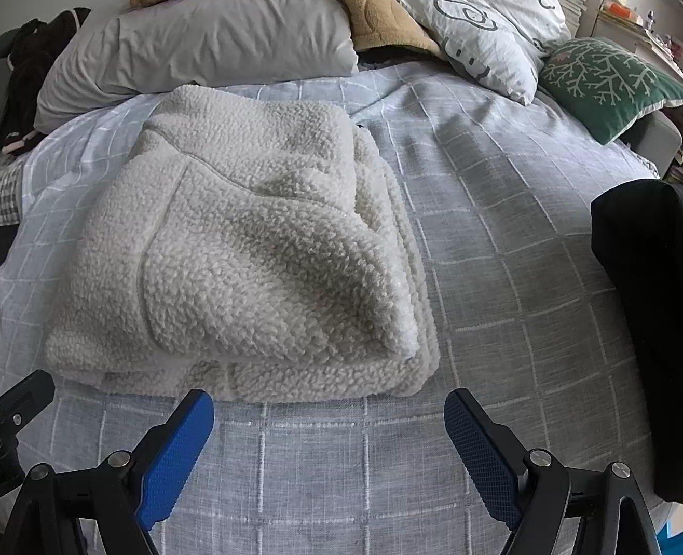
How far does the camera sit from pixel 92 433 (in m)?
0.156

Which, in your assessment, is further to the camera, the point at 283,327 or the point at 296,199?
the point at 296,199

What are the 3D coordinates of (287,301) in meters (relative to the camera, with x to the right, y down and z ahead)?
(-0.023, 0.010, 0.133)

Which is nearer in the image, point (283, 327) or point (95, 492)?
point (95, 492)

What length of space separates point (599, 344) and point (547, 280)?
7.5cm

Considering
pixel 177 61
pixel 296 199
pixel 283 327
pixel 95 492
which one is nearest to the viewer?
pixel 95 492

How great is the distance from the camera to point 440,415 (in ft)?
0.609

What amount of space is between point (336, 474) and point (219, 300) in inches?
4.80

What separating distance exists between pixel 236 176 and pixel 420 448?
205mm

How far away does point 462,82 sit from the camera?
0.502 meters

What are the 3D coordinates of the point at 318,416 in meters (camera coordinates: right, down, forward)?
(-0.014, 0.086, 0.185)

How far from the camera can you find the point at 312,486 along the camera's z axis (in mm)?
158

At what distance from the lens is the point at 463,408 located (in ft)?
0.313

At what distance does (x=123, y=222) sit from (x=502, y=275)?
0.931 ft

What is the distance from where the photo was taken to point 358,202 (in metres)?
0.192

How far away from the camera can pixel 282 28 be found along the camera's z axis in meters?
0.406

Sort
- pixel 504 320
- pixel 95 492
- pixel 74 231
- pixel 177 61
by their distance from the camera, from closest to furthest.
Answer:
pixel 95 492 → pixel 504 320 → pixel 74 231 → pixel 177 61

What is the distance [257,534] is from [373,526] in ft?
0.226

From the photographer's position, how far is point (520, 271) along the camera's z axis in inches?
9.78

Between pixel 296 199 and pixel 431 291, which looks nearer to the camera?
pixel 296 199

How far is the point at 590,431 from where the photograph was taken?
0.537 feet

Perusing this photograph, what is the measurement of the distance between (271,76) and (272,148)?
1.144ft

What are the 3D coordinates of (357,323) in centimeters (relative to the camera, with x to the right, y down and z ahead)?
(0.6, 1.8, 12.4)
